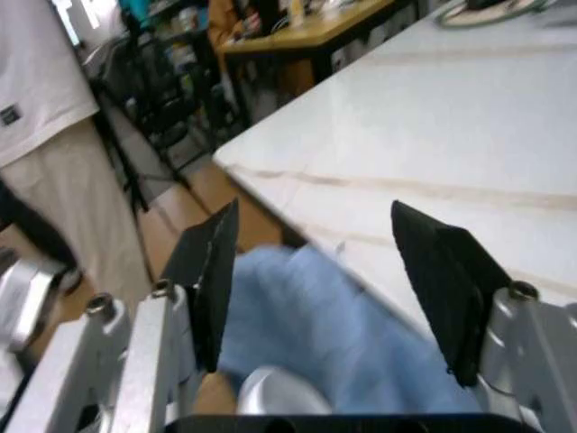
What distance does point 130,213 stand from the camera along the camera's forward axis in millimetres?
1088

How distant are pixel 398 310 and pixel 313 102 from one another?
42.1 cm

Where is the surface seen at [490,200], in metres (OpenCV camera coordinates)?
(0.188, -0.013, 0.265)

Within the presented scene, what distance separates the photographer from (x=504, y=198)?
262mm

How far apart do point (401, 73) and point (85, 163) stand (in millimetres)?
935

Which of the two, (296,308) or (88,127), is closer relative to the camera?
(296,308)

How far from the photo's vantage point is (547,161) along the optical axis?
27.6cm

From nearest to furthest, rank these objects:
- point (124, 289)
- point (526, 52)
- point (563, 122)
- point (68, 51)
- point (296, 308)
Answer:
point (296, 308), point (563, 122), point (526, 52), point (68, 51), point (124, 289)

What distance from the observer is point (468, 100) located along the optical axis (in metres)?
0.400

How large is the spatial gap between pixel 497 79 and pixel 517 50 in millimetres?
97

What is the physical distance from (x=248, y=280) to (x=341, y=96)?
1.370 feet

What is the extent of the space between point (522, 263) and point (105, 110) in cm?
123.4

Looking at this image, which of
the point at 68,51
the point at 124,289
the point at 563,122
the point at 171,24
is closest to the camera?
the point at 563,122

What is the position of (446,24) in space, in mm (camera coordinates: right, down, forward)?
(368, -333, 661)

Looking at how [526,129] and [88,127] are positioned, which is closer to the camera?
[526,129]

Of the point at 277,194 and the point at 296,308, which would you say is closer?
the point at 296,308

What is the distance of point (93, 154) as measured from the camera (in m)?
0.936

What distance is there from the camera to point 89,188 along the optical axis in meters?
0.937

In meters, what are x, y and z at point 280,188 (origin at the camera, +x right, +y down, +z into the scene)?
(-0.007, -0.030, 0.394)

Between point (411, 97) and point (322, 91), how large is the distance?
0.199 m

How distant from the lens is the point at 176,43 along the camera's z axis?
9.869ft

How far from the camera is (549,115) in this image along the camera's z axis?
0.324m

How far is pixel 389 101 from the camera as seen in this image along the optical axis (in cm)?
47.5
